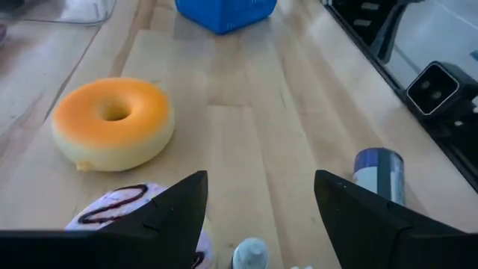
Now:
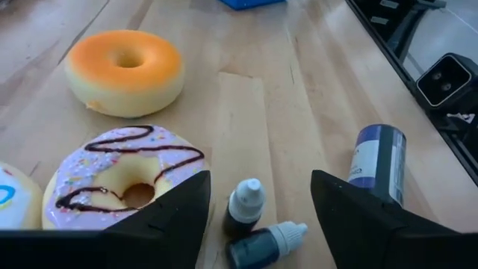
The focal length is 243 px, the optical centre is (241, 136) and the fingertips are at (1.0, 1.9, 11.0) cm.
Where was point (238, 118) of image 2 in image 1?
[232, 154]
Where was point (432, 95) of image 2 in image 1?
[423, 103]
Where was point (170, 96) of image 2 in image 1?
[162, 143]
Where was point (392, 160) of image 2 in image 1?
[392, 188]
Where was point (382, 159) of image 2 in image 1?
[381, 188]
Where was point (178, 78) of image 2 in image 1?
[168, 123]
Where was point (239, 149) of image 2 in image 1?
[236, 189]
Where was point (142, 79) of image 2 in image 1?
[130, 131]
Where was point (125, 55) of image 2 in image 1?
[111, 105]
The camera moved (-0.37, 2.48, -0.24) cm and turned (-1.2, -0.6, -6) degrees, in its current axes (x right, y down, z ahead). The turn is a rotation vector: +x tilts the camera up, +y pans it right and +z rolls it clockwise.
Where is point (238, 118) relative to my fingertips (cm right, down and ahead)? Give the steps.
In image 1: (232, 154)
Lens distortion: small
With the camera's turn undone = (232, 154) rotated by (1.2, 0.6, 6) degrees = (233, 148)
Parallax in y = 148 - 118 = 30 px
Pixels from centre = 148 - 136 = 12 px
Depth = (focal length * move down - pixels from centre * move ahead) / parallax = (243 * 2.48 - 12 * (-0.24)) / 30 = (602.64 - (-2.88)) / 30 = 605.52 / 30 = 20.2 cm
Right of the camera = (x - centre x) * depth / focal length = (238 - 241) * 20.2 / 243 = -0.2 cm
Down from the camera = (y - centre y) * depth / focal length = (118 - 136) * 20.2 / 243 = -1.5 cm
From the fingertips = (right, down, depth) - fingertips = (-0.2, -1.5, 20.2) - (1.0, 1.9, 11.0) = (-1.2, -3.4, 9.2) cm
Between the fingers? no
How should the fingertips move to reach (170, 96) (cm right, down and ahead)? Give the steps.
In image 1: (162, 143)
Lens distortion: small
With the camera's turn undone = (162, 143) rotated by (1.2, 0.6, 6) degrees = (165, 130)
Parallax in y = 130 - 96 = 34 px
Pixels from centre = 130 - 136 = -6 px
Depth = (focal length * move down - pixels from centre * move ahead) / parallax = (243 * 2.48 - (-6) * (-0.24)) / 34 = (602.64 - 1.44) / 34 = 601.2 / 34 = 17.7 cm
Right of the camera = (x - centre x) * depth / focal length = (170 - 241) * 17.7 / 243 = -5.2 cm
Down from the camera = (y - centre y) * depth / focal length = (96 - 136) * 17.7 / 243 = -2.9 cm
From the fingertips = (right, down, depth) - fingertips = (-5.2, -2.9, 17.7) - (1.0, 1.9, 11.0) = (-6.2, -4.8, 6.7) cm
Between the fingers? no
